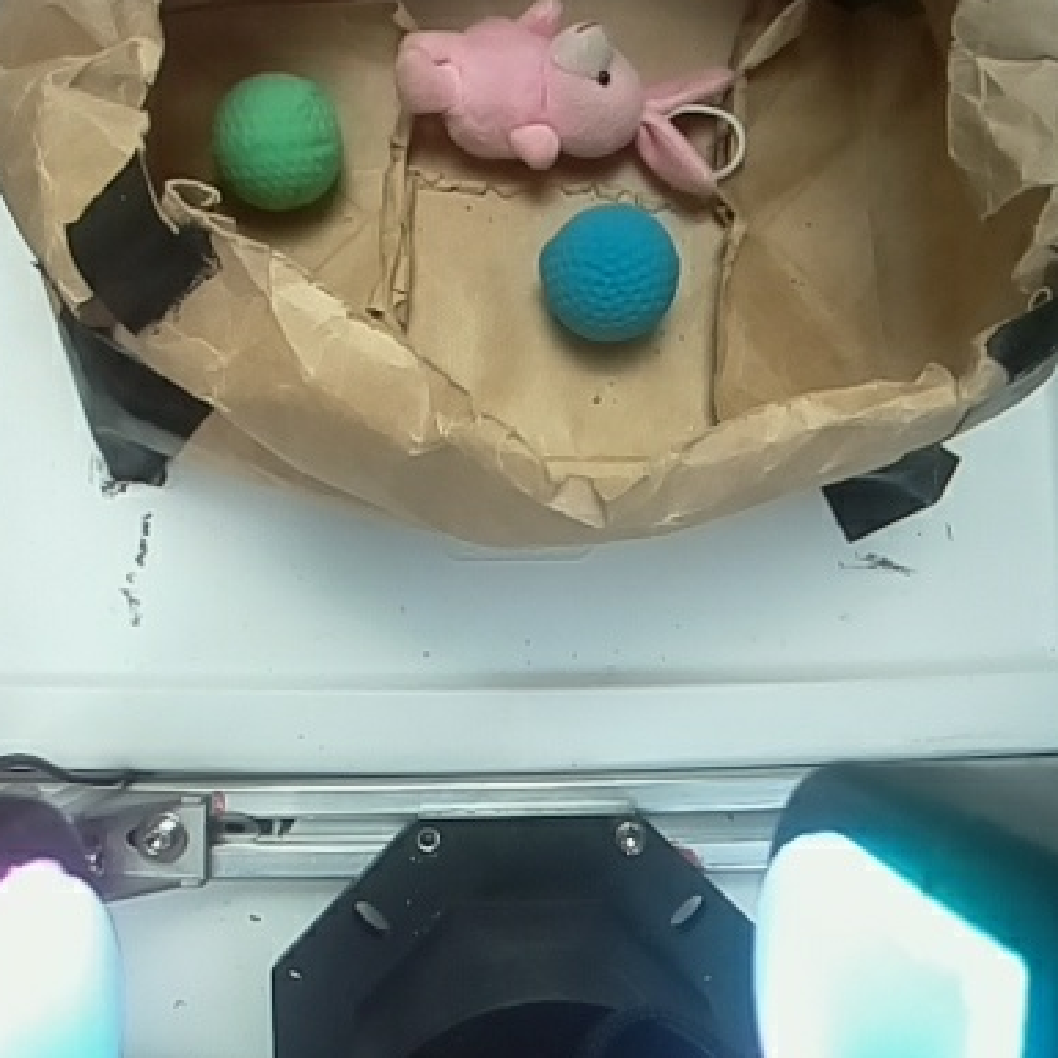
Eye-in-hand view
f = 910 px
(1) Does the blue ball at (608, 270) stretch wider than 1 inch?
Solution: yes
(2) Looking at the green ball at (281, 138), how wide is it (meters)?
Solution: The green ball at (281, 138): about 0.041 meters.
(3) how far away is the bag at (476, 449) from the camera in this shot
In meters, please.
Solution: Around 0.171 meters.
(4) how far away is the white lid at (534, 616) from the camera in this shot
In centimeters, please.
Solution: Looks like 28.8 centimeters.
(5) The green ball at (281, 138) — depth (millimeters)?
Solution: About 281 millimeters.
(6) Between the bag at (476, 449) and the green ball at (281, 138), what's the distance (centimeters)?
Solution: About 16.2 centimeters, straight-line.
